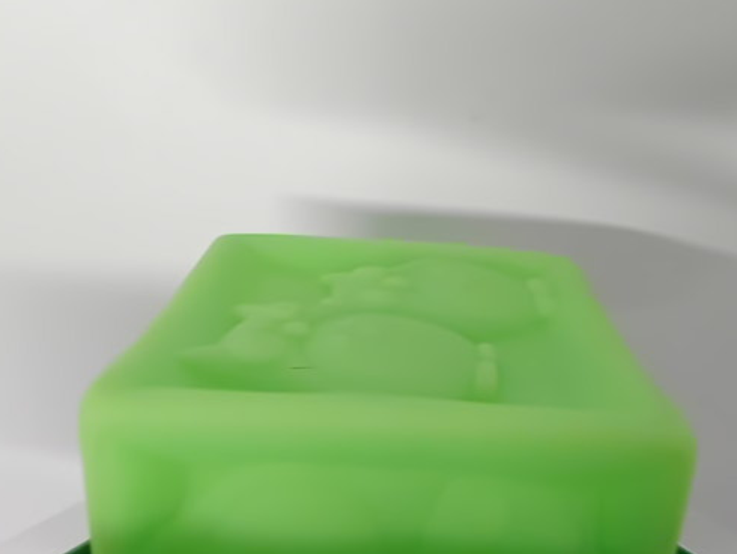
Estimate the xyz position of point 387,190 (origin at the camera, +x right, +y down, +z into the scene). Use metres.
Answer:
(0.003, -0.016, 0.136)

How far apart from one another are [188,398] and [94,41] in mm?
81

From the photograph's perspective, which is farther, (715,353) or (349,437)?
(715,353)

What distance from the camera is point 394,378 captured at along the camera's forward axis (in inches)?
3.17

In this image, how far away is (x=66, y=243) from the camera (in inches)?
5.58

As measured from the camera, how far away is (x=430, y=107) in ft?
0.430

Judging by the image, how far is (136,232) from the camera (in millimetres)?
141

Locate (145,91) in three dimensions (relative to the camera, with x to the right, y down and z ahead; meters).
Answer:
(-0.038, -0.032, 0.133)

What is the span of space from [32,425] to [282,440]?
3.90 inches

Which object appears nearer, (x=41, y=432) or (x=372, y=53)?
(x=372, y=53)

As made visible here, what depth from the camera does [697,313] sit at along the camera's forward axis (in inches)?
5.52

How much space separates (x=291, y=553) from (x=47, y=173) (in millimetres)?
89

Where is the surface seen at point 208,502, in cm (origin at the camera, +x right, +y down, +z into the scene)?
(-1.6, 2.2, 7.7)

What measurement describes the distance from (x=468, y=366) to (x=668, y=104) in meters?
0.073

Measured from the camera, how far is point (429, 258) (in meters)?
0.108

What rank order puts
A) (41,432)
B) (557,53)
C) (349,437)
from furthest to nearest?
(41,432), (557,53), (349,437)

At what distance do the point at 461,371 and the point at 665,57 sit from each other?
0.250ft

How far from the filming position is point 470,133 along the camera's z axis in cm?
13.2

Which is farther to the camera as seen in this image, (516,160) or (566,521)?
(516,160)

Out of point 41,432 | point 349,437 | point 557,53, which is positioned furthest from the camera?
point 41,432

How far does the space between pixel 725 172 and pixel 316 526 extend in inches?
3.83

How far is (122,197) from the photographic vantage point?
139mm

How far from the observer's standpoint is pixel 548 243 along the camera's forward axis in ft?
0.450
